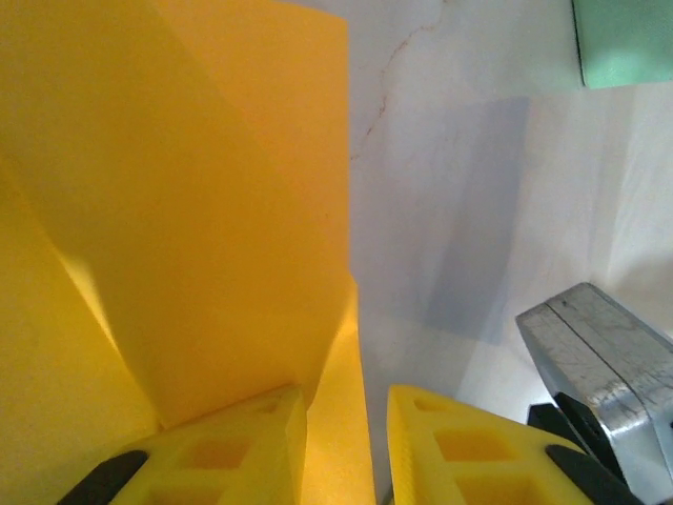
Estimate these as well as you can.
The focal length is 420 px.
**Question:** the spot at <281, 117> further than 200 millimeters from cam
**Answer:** Nope.

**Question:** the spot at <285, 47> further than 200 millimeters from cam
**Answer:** Nope.

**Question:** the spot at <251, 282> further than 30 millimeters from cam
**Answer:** Yep.

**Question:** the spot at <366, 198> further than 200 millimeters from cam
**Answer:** Nope.

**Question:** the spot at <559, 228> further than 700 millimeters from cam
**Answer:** Nope.

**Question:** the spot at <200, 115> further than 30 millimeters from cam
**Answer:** Yep.

